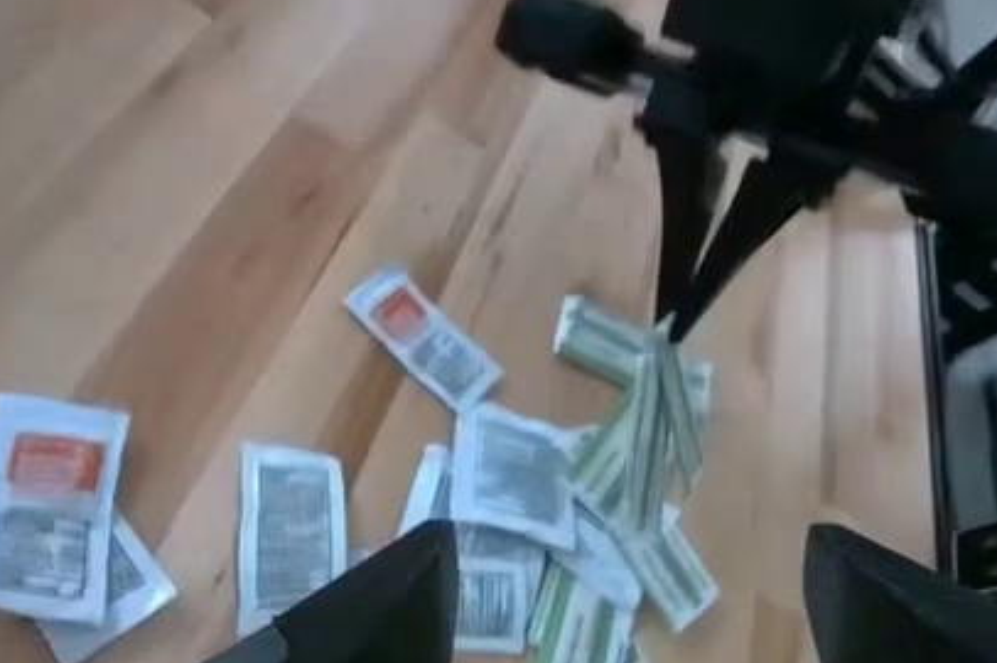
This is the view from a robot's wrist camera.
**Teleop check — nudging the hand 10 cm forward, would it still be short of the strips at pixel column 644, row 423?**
yep

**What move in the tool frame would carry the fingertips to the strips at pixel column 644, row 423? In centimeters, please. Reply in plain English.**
It's 2.3 cm to the right, 6.5 cm down and 24.4 cm forward.

